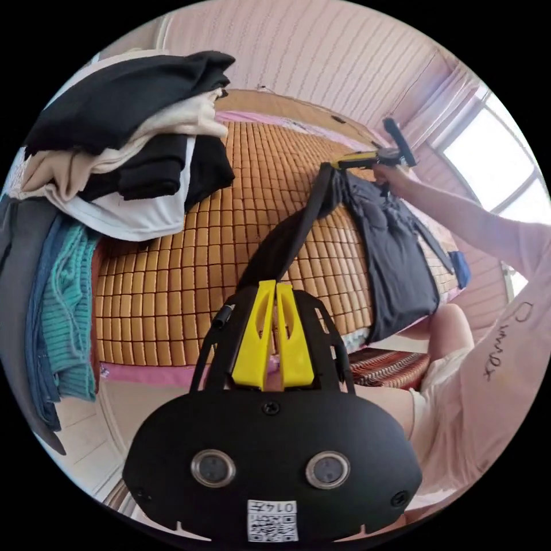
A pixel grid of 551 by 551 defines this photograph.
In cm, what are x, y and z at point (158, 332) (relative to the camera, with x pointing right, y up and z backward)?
(-19.5, -8.4, -21.6)

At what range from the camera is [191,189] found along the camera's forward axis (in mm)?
236

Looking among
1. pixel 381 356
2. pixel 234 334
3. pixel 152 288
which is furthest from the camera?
pixel 381 356

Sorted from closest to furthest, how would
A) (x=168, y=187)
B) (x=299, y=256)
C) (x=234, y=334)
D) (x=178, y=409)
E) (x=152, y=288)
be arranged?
(x=178, y=409), (x=234, y=334), (x=168, y=187), (x=152, y=288), (x=299, y=256)

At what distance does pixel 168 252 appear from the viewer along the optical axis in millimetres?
258

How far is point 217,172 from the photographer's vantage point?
0.824 feet

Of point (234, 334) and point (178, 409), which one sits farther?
point (234, 334)

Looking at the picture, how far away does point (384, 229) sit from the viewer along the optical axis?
432 mm

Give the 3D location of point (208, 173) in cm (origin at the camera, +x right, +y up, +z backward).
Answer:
(-12.8, 19.8, -24.3)

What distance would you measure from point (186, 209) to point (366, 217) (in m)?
0.47

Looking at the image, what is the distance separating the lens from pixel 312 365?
0.07 m

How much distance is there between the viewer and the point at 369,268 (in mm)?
364

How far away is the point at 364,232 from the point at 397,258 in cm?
15.5

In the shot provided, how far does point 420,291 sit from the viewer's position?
16.45 inches

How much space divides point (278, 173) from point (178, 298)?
1.307 feet

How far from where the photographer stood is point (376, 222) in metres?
0.42

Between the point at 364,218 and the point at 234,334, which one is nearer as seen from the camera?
the point at 234,334

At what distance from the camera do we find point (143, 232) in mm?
184

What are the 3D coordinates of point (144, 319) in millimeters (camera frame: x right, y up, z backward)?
(-225, -65, -214)

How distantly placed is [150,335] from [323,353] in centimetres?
27.8

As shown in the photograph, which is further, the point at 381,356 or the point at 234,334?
the point at 381,356

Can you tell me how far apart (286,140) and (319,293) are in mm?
595
